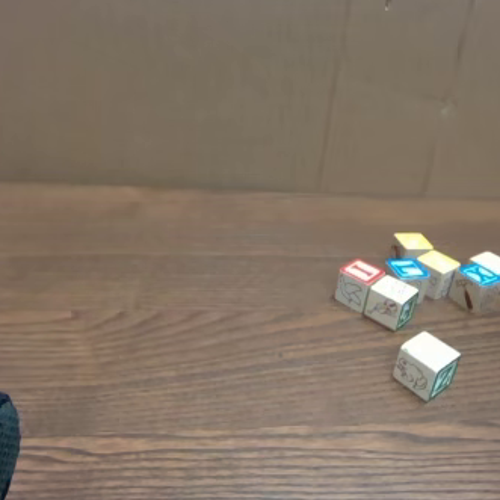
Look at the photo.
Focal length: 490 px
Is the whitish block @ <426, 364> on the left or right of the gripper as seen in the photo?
right
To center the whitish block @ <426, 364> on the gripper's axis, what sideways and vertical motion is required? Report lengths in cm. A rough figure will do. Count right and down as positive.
[11, 14]
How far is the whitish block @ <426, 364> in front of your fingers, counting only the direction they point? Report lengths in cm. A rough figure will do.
19
